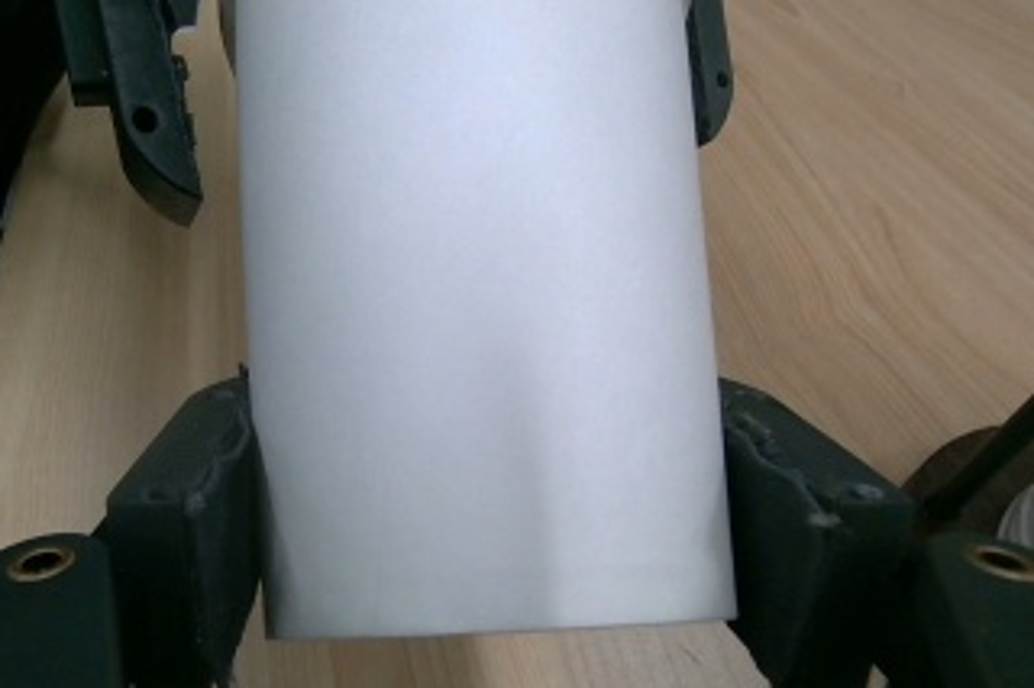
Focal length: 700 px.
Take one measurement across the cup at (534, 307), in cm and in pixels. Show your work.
True size: about 5.3 cm
Opposite edges: (250, 322), (708, 299)
Size in pixels = sqrt((708 - 250)^2 + (322 - 299)^2) = 459 px
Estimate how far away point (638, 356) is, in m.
0.075
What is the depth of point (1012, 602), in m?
0.057
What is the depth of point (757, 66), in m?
0.343
